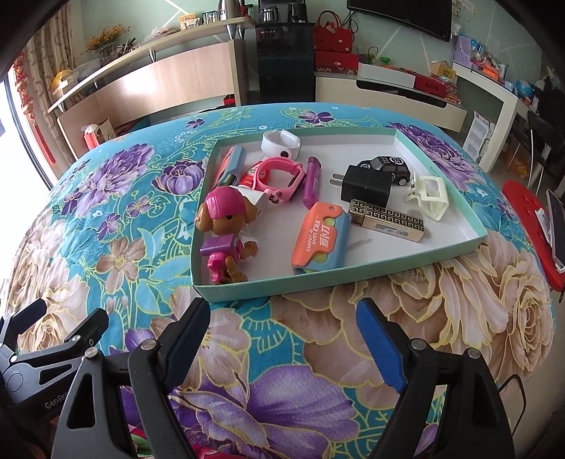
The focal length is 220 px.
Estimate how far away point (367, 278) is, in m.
0.17
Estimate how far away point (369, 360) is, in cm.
13.0
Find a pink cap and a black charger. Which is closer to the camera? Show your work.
Pink cap: pixel (224, 201), depth ≈ 15.3 cm
Black charger: pixel (362, 184), depth ≈ 20.1 cm
Compare the depths: 15.3 < 20.1
Closer: pink cap
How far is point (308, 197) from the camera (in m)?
0.21
